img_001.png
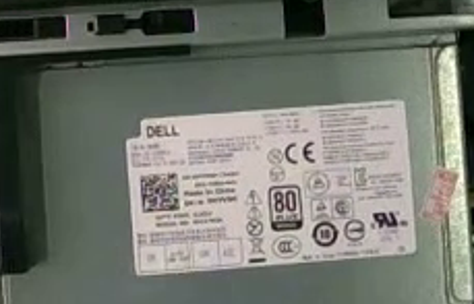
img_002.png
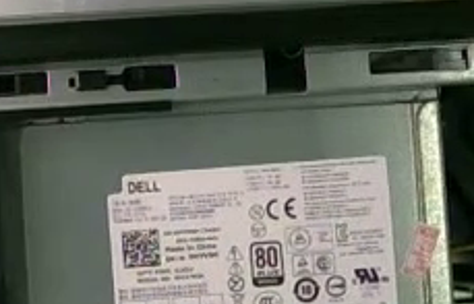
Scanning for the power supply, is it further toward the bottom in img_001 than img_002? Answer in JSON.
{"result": "no"}
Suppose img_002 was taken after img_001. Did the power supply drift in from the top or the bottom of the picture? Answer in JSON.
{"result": "the top"}
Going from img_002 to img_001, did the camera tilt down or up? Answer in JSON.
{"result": "down"}
